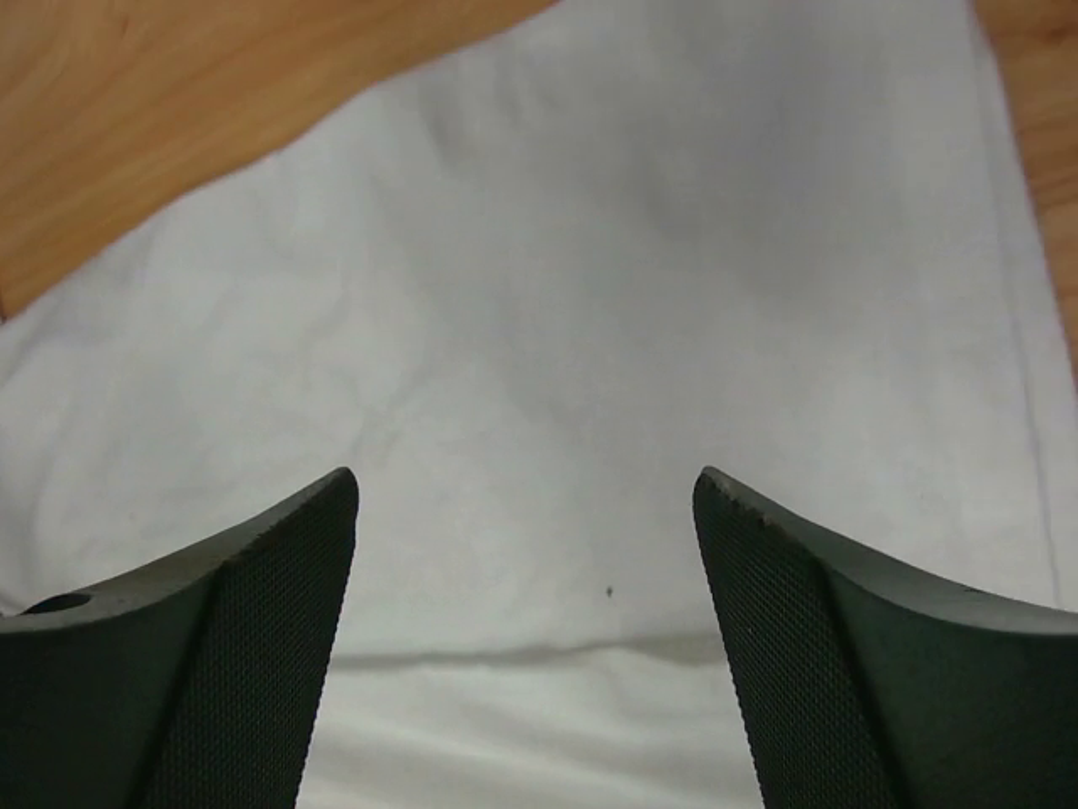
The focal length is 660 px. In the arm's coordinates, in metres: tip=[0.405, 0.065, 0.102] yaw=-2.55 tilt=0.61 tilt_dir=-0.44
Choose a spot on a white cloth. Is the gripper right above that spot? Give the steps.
White cloth: pixel (637, 243)
Going straight down, the gripper lands at: (612, 382)
Error right in the image ≈ 0.007 m
Error up in the image ≈ 0.047 m
Image right, in the arm's axes = (cos(yaw), sin(yaw)) = (cos(-2.55), sin(-2.55)) = (-0.830, -0.558)
Image up, in the arm's axes = (-sin(yaw), cos(yaw)) = (0.558, -0.830)
Move = error right × image right + error up × image up = 0.007 × (-0.830, -0.558) + 0.047 × (0.558, -0.830) = (0.020, -0.043) m
Target = tip + move = (0.405, 0.065) + (0.020, -0.043) = (0.425, 0.022) m
Length of the move = √(0.020² + (-0.043)²) = 0.047 m
Lined up (within 0.02 m)? 0.047 ≥ 0.02, so no
